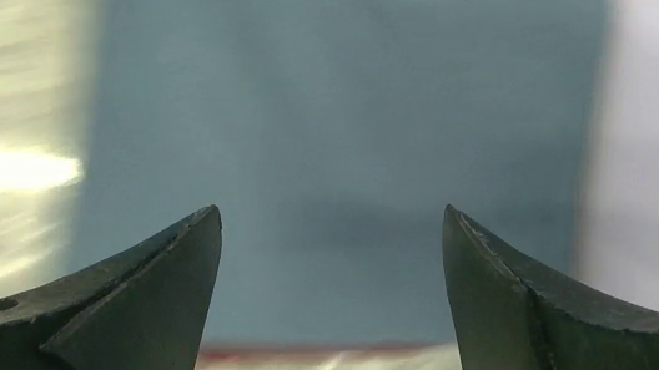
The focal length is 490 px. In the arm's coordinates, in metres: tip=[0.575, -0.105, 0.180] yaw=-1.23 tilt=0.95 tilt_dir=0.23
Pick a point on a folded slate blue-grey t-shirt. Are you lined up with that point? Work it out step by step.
Folded slate blue-grey t-shirt: at (337, 100)
Going straight down, the gripper lands at: (305, 207)
Gap right in the picture ≈ 0.019 m
Gap up in the picture ≈ 0.062 m
Picture right, in the arm's axes = (cos(yaw), sin(yaw)) = (cos(-1.23), sin(-1.23)) = (0.334, -0.942)
Picture up, in the arm's axes = (-sin(yaw), cos(yaw)) = (0.942, 0.334)
Move = gap right × picture right + gap up × picture up = 0.019 × (0.334, -0.942) + 0.062 × (0.942, 0.334) = (0.065, 0.003) m
New position = tip + move = (0.575, -0.105) + (0.065, 0.003) = (0.640, -0.102) m
Distance to move = √(0.065² + 0.003²) = 0.065 m
Lined up (within 0.02 m)? 0.065 ≥ 0.02, so no
